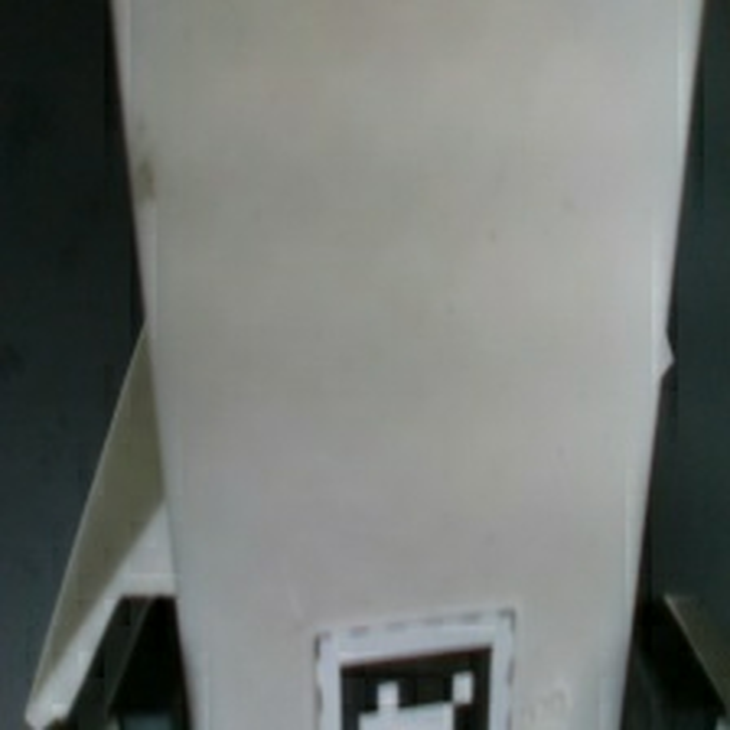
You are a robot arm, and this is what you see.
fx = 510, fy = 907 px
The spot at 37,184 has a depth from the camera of 196 mm.
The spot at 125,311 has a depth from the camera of 209 mm.
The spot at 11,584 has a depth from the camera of 219 mm.
